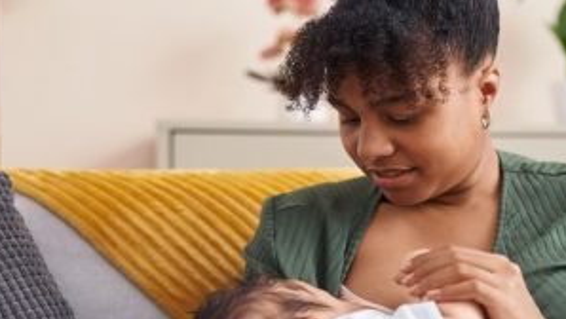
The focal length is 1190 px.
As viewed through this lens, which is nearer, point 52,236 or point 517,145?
point 52,236

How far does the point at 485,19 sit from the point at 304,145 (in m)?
1.64

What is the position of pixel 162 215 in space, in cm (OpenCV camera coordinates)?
(-17, 8, 165)

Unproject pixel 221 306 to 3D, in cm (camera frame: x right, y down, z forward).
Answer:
(-6, 15, 119)

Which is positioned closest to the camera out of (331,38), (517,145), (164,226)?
(331,38)

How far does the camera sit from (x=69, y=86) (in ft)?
11.2

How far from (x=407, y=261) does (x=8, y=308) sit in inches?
18.9

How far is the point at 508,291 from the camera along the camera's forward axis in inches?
47.9

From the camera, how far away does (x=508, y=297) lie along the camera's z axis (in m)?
1.21

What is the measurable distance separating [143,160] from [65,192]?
1765 mm

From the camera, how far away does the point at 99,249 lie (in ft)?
5.35

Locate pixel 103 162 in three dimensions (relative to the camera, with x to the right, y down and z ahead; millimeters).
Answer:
(-505, 9, 3426)

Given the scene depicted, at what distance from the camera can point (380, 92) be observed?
4.27 ft

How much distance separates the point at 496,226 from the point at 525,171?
0.33 ft

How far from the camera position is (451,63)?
4.39 feet

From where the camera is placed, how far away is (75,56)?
135 inches

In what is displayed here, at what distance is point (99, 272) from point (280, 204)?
304 mm

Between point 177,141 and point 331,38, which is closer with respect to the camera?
point 331,38

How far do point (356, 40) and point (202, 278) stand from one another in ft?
1.52

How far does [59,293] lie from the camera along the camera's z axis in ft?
4.98

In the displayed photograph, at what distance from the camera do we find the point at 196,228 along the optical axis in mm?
1632

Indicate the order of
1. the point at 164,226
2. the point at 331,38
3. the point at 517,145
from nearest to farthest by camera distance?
the point at 331,38
the point at 164,226
the point at 517,145

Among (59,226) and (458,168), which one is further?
(59,226)
